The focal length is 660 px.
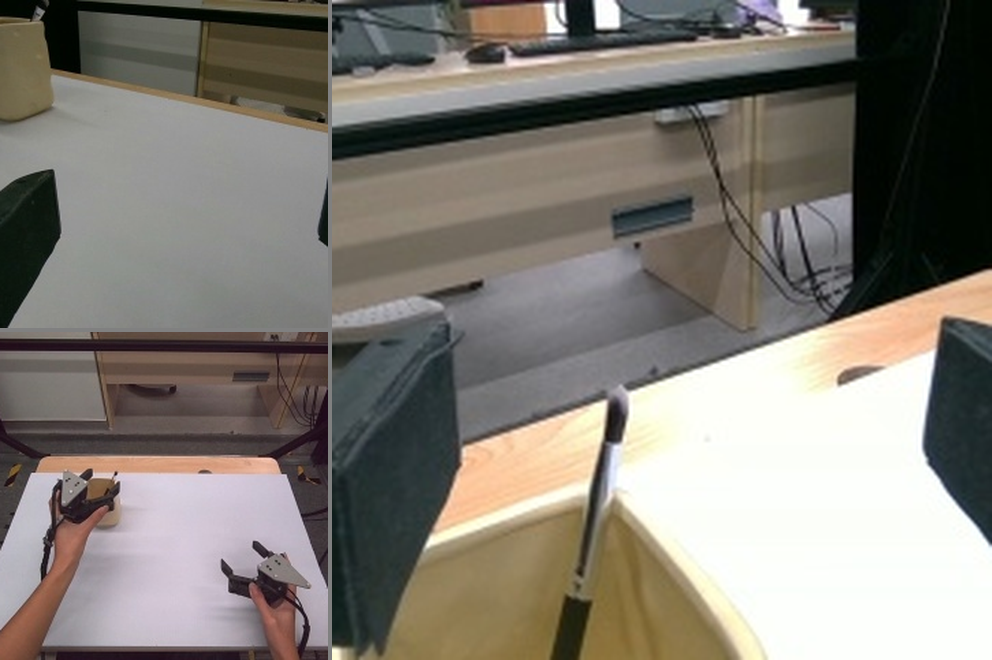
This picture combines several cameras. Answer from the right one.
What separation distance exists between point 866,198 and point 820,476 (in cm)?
125.4

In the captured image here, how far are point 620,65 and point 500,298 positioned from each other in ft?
3.308

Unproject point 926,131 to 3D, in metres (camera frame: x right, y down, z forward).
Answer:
(0.530, -0.399, 1.341)

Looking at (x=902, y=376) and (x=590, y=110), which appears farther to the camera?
(x=590, y=110)

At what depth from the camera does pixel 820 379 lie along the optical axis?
46.8cm

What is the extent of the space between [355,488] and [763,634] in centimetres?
23.7

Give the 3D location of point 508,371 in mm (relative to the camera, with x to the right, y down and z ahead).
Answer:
(-400, 106, 1698)

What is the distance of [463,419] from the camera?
1513mm

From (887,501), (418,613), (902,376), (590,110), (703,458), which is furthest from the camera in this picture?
(590,110)

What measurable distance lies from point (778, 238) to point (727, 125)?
1.357 ft

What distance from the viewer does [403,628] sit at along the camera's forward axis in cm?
16.2

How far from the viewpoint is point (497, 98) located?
1.201 meters

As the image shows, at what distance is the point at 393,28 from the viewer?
1790 mm

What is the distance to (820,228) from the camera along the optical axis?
196.5 centimetres

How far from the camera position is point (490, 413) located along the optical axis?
60.07 inches

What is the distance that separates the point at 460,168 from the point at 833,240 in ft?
3.837

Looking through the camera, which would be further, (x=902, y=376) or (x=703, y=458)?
(x=902, y=376)

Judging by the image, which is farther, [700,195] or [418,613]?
[700,195]

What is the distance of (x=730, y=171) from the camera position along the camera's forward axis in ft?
5.286

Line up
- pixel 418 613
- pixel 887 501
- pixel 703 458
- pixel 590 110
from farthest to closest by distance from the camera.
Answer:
pixel 590 110
pixel 703 458
pixel 887 501
pixel 418 613

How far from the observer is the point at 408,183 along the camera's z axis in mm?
1240

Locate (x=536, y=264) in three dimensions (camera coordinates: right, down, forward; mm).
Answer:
(-284, -147, 1463)

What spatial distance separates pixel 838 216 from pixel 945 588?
5.955ft
